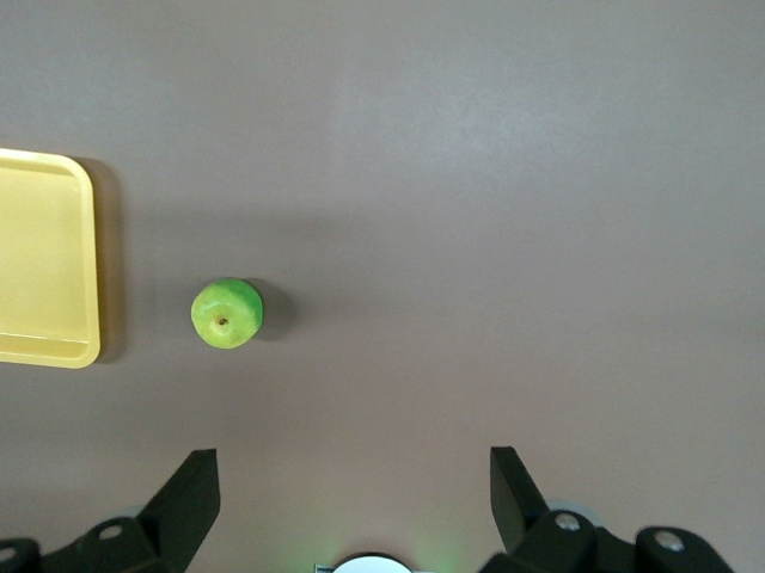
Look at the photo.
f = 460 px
Based on the image, is the apple more than 0.1 m across?
a) No
b) Yes
a
Camera stays still; the tray at (49,291) moves. Right or left to be horizontally centred?
a) left
b) right
b
Hey, how would you shift the apple at (227,310) so it ends up where the tray at (49,291) is? Use the camera's left/right, up/down and forward/back.
a) right by 0.251 m, up by 0.021 m and forward by 0.063 m
b) left by 0.251 m, up by 0.021 m and forward by 0.063 m
c) left by 0.251 m, down by 0.021 m and forward by 0.063 m
d) right by 0.251 m, down by 0.021 m and forward by 0.063 m
b
